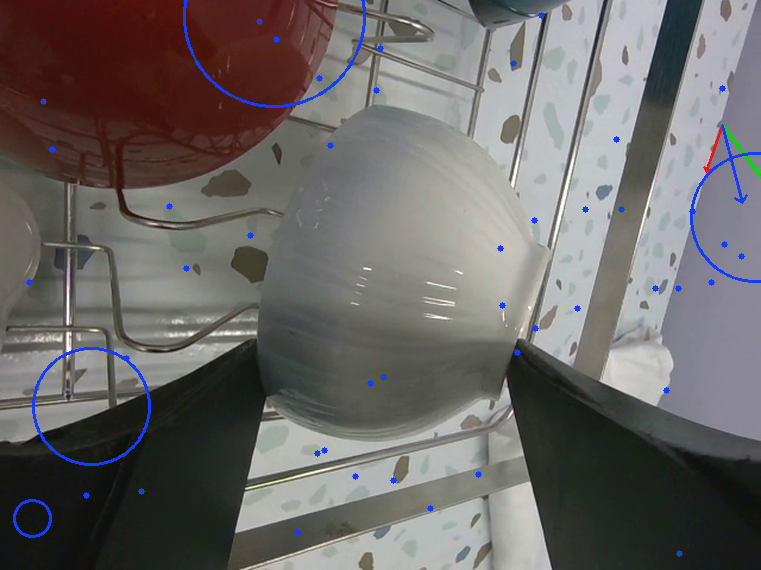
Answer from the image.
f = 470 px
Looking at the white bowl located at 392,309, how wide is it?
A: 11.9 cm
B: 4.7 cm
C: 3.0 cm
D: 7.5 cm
D
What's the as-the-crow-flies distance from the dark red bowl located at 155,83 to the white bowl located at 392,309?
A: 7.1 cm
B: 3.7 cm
A
